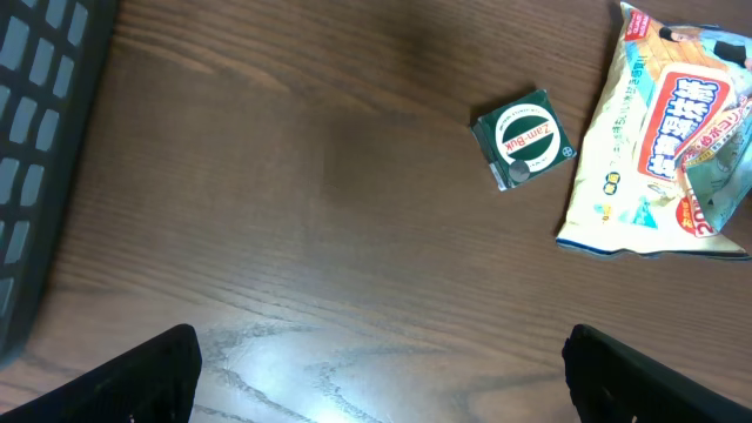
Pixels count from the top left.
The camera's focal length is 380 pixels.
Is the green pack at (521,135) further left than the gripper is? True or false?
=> false
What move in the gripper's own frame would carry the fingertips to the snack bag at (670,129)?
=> To get to the snack bag at (670,129): 224 millimeters right, 2 millimeters up and 218 millimeters forward.
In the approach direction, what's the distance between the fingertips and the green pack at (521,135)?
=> That'd be 230 millimeters.
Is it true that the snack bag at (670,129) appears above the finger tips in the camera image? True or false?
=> True.
